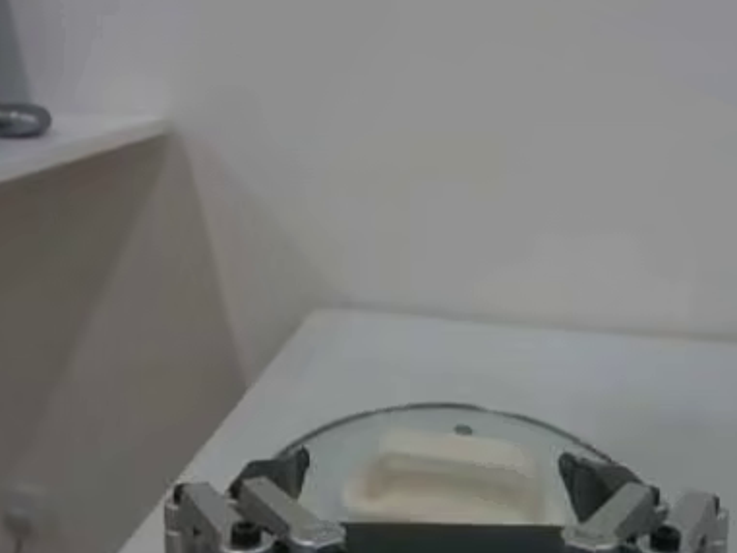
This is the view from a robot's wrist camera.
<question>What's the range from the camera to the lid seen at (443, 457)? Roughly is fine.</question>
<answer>Looks like 37 cm.</answer>
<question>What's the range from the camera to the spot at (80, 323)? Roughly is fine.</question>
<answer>Looks like 87 cm.</answer>
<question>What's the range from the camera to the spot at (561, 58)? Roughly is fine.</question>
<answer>Looks like 59 cm.</answer>
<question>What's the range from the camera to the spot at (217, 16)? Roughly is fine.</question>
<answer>Looks like 67 cm.</answer>
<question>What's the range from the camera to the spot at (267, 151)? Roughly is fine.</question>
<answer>Looks like 70 cm.</answer>
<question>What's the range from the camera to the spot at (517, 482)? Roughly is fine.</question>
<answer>Looks like 37 cm.</answer>
